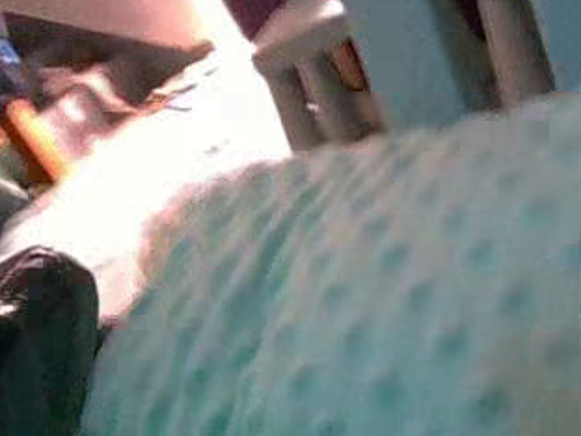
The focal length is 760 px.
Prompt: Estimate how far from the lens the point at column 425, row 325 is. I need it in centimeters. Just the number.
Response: 19.2

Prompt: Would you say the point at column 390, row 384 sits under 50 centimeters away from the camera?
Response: yep

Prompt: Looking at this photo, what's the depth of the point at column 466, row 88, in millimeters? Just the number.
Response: 396

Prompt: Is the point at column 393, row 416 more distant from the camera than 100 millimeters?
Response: yep

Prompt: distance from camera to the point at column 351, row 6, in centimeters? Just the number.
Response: 39.5

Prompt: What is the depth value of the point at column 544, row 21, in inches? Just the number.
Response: 13.5

